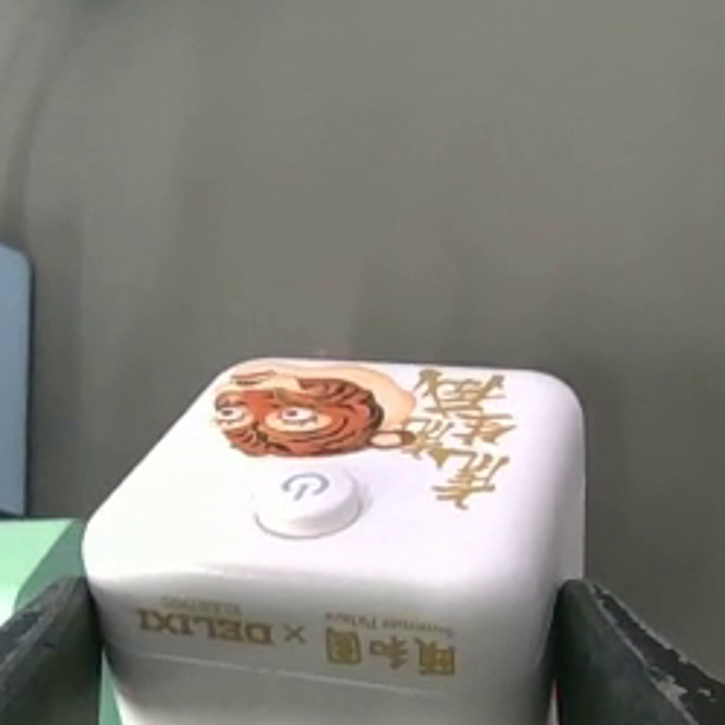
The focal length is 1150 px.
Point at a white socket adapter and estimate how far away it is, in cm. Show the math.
Position in the image: (330, 560)
Edge pixels: (107, 626), (546, 649)
Apparent size = √((546 - 107)² + (649 - 626)²) = 440 px
Physical size ≈ 5.1 cm
Depth = focal length × physical size / apparent size = 1150 × 5.1 / 440 = 13.3 cm
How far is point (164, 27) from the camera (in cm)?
28.2
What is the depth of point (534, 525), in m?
0.131
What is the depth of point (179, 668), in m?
0.136
